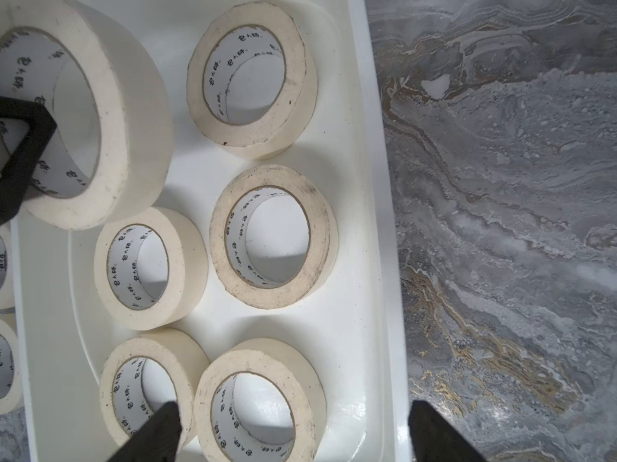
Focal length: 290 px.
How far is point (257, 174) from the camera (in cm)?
24.9
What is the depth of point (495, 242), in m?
0.227
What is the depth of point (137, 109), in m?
0.170
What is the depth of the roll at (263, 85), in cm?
26.9
